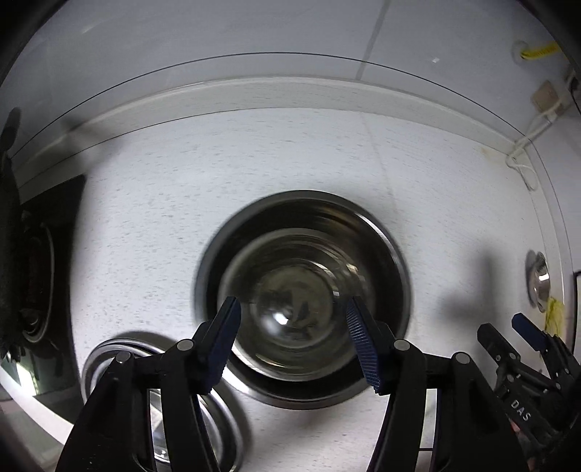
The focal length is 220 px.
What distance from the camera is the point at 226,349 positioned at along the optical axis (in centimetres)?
8.9

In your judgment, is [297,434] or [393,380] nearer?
[393,380]

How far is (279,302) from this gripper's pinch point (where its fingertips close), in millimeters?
74

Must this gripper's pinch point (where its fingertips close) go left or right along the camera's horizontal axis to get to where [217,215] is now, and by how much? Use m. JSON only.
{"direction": "left", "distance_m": 0.079}

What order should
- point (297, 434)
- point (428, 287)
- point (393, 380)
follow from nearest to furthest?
point (393, 380) → point (297, 434) → point (428, 287)

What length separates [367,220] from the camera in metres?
0.200

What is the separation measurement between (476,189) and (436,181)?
0.112m

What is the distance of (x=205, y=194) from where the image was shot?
237mm

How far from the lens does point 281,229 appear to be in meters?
0.208

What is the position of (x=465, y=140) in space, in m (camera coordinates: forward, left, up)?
(0.330, -0.369, 0.219)

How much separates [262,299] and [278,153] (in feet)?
0.564

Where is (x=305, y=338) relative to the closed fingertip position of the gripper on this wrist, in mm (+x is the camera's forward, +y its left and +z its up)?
(66, -14, -53)

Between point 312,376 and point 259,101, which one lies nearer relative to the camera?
point 312,376

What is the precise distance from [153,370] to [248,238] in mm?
147

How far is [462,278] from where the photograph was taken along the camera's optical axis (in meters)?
0.243

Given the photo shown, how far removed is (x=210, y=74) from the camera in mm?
225

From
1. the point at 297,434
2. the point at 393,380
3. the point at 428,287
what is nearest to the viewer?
the point at 393,380

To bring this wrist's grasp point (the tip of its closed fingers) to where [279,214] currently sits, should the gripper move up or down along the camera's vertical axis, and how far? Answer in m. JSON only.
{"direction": "up", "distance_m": 0.061}

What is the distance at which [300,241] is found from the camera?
0.210 m

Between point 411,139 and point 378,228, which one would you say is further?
point 411,139

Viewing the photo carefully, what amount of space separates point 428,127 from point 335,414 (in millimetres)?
464

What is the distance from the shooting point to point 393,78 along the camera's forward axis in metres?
0.245

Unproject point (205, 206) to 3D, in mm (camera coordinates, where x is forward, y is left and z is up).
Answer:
(233, 94, 42)

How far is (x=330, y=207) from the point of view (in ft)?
0.666

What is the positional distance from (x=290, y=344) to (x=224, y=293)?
0.248 ft

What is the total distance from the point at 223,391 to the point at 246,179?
0.760ft

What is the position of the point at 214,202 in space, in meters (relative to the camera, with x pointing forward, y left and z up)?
(0.235, 0.084, 0.046)
